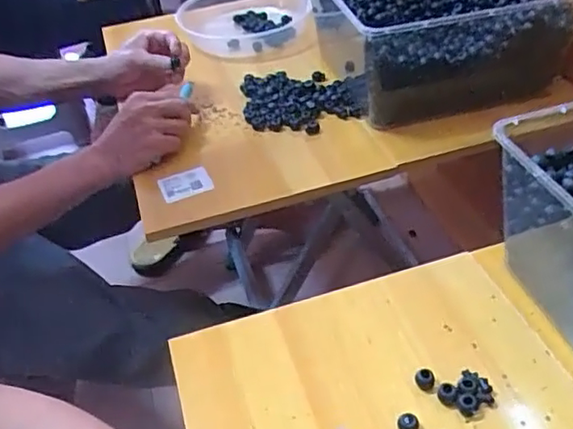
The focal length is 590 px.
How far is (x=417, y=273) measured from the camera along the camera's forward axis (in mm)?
560

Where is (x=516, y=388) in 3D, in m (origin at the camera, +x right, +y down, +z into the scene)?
(0.180, 0.137, 0.464)

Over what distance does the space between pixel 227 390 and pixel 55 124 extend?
1.37m

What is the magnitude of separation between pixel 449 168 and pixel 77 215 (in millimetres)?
805

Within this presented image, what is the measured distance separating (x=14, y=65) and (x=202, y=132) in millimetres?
321

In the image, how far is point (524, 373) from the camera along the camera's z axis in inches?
18.56

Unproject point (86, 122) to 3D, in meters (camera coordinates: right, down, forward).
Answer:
(-0.565, -0.262, 1.671)

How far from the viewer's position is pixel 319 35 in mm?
913

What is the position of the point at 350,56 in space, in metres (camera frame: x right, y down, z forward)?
(0.094, -0.233, 0.868)

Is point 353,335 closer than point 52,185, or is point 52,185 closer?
point 353,335

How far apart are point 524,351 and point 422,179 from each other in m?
0.91

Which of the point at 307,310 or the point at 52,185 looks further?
the point at 52,185

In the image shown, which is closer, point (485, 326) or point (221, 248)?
point (485, 326)

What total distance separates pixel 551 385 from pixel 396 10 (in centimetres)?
54.2

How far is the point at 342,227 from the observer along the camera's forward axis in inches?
49.87

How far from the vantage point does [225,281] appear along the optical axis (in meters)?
1.27

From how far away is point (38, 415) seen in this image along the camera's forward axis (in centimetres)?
37.1

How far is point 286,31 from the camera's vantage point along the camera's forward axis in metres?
0.94

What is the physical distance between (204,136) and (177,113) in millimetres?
49

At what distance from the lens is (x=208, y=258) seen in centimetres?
128.8

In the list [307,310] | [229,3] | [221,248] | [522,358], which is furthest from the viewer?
[221,248]

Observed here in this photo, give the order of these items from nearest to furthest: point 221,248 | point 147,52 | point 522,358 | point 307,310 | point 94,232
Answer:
1. point 522,358
2. point 307,310
3. point 147,52
4. point 94,232
5. point 221,248

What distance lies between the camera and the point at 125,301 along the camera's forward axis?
77.8 cm
